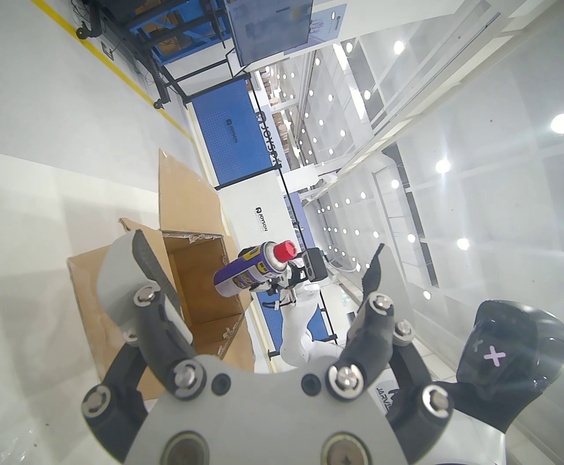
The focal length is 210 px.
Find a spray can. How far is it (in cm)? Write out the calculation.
Pixel: (263, 262)
Edge pixels: (247, 252), (262, 281)
Span in pixels = √((262 − 247)² + (281 − 252)²) = 33 px
Real span ≈ 6.0 cm
Distance = focal length × real span / span in pixels = 210 × 6.0 / 33 = 38.2 cm
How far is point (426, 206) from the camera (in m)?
4.584
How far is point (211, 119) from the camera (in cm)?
324.7
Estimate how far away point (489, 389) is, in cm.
38.5
